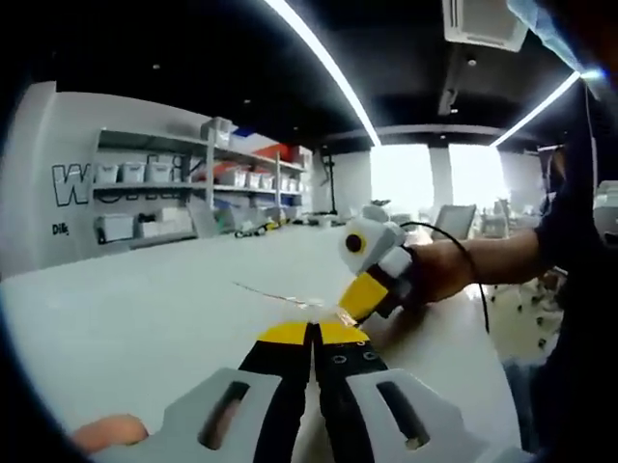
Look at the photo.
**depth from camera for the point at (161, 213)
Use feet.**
The distance between the camera and the point at (161, 213) comes out to 5.7ft.

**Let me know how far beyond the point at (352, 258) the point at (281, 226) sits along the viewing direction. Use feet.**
Measured from the camera, the point at (281, 226) sits behind the point at (352, 258) by 4.2ft.

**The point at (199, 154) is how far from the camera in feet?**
From the lens, the point at (199, 154) is about 8.0ft away.

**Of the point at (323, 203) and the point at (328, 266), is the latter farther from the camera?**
Nope

